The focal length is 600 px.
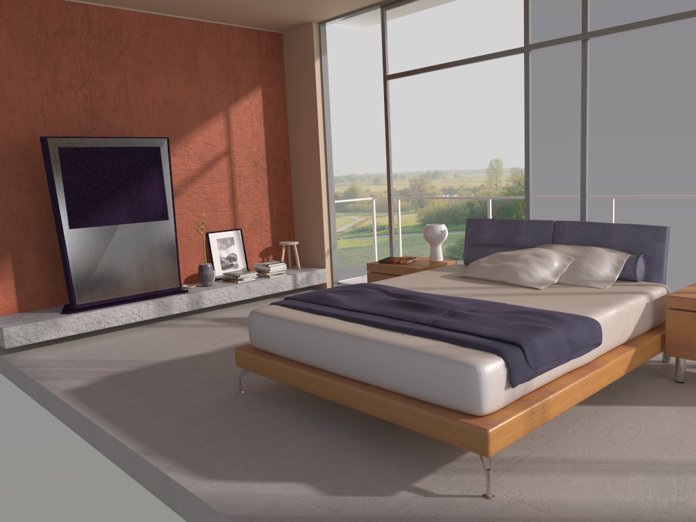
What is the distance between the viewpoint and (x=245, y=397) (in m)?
3.90

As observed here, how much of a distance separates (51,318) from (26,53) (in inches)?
95.4

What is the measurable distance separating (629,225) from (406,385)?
7.91 ft

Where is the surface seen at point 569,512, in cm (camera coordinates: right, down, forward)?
(90, 102, 245)

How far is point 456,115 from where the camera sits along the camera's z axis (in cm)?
2395

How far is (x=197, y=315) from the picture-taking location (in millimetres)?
6384

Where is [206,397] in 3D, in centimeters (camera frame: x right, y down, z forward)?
(-93, 89, 394)

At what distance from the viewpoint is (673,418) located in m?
3.29

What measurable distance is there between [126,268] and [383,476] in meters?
3.87

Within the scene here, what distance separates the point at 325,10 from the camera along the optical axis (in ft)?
21.4

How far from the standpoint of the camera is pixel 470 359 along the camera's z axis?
2687mm

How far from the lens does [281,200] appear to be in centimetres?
755

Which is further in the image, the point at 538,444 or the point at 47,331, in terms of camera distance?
the point at 47,331

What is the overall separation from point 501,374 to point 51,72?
16.7ft

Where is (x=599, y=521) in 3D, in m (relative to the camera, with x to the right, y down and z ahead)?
(0.99, 1.03, 2.37)

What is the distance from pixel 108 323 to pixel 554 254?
3.97m

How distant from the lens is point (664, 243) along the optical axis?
4159 millimetres

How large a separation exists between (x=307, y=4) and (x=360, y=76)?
58.7 ft

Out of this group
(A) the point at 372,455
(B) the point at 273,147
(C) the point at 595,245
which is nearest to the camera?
(A) the point at 372,455

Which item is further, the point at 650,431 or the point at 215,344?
the point at 215,344

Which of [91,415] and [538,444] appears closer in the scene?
[538,444]

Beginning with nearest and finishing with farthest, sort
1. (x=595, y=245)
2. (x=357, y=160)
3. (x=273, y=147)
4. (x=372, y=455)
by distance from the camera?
(x=372, y=455) < (x=595, y=245) < (x=273, y=147) < (x=357, y=160)

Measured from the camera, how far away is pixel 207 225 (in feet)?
22.5
